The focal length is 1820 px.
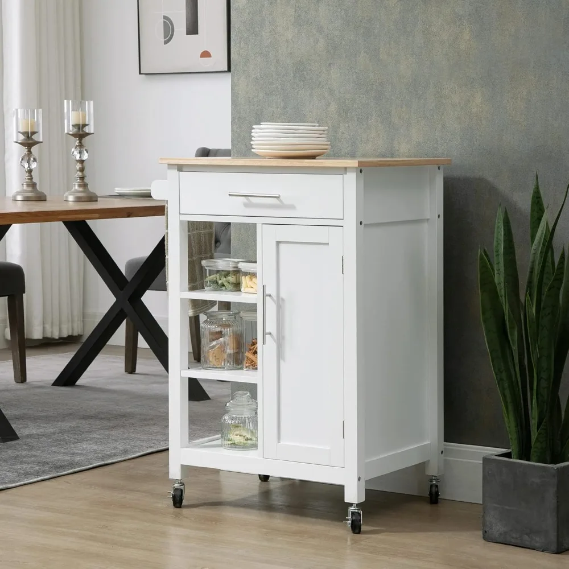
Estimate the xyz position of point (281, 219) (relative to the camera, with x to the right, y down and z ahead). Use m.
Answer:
(-0.01, -0.16, 4.38)

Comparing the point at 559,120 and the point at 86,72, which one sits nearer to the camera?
the point at 559,120

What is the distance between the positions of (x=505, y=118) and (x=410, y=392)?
0.75 m

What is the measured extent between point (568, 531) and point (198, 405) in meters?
3.02

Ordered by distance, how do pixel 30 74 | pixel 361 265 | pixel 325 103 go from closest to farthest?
pixel 361 265 → pixel 325 103 → pixel 30 74

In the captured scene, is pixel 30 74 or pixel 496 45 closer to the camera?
pixel 496 45

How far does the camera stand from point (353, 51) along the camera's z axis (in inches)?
198

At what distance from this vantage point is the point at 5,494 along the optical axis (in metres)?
4.95

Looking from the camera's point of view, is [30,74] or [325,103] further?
[30,74]

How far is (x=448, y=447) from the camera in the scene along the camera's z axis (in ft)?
16.1

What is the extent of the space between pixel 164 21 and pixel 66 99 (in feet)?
2.91

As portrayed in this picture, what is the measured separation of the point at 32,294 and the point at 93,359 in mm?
1731

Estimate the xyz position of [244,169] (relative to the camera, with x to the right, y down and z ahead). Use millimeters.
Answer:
(-97, -282, 4442)

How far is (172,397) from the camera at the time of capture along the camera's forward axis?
15.6ft

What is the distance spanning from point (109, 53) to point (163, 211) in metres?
3.00

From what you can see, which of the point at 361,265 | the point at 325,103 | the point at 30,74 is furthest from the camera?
the point at 30,74

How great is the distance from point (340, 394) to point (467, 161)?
817mm

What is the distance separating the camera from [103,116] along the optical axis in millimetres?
9559

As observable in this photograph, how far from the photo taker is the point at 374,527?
4445 millimetres

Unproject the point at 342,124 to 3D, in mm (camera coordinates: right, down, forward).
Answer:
(163, -446, 5079)

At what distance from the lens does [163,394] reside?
24.0ft

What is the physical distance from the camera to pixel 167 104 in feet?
30.2

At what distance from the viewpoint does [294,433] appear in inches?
176
